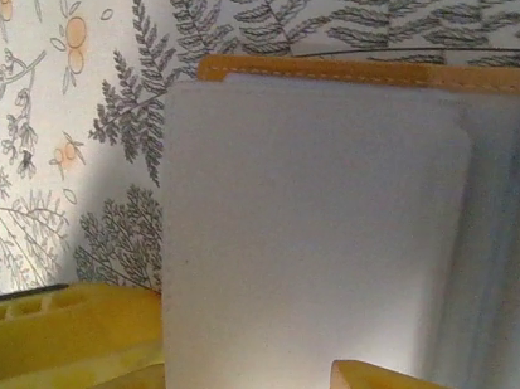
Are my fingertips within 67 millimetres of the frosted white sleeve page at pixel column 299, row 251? Yes
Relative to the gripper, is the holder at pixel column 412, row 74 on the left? No
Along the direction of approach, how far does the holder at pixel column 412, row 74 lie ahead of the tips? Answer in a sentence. Counting only the direction the gripper points, the holder at pixel column 412, row 74 is ahead of the jaw tips by 3.1 centimetres.
